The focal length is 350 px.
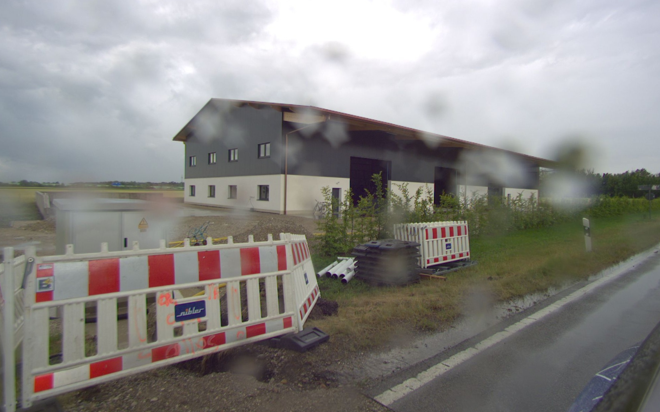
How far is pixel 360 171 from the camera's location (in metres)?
64.4

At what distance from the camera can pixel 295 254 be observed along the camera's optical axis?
11489 millimetres

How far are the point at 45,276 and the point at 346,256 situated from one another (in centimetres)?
826

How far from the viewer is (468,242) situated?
493 inches

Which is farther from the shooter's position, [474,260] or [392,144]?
[392,144]

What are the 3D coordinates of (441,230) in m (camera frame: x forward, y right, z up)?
(8.72, 2.74, -0.58)

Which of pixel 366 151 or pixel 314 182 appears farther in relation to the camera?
pixel 366 151

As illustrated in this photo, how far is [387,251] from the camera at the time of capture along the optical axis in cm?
728

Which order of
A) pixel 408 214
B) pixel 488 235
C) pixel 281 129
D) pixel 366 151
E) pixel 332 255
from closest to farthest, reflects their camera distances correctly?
pixel 332 255, pixel 408 214, pixel 488 235, pixel 281 129, pixel 366 151

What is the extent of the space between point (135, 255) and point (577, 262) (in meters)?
9.58

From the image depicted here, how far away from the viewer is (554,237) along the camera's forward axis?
1534 centimetres

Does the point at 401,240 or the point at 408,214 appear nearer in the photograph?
the point at 401,240

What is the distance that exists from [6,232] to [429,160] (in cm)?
3645

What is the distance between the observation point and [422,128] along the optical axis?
30551 mm

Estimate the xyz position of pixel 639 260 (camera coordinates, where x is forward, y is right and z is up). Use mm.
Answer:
(8334, 7239, -1227)

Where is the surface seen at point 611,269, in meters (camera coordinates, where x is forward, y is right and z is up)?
(7.37, 5.83, -1.27)

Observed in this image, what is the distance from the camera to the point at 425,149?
39.8 metres

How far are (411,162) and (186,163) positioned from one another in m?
26.9

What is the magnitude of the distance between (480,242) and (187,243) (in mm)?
10648

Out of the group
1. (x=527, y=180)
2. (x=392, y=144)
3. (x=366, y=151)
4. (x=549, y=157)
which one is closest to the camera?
(x=366, y=151)

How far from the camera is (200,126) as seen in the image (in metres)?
39.5

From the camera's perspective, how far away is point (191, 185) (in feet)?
140

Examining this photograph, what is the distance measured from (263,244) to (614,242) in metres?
10.9
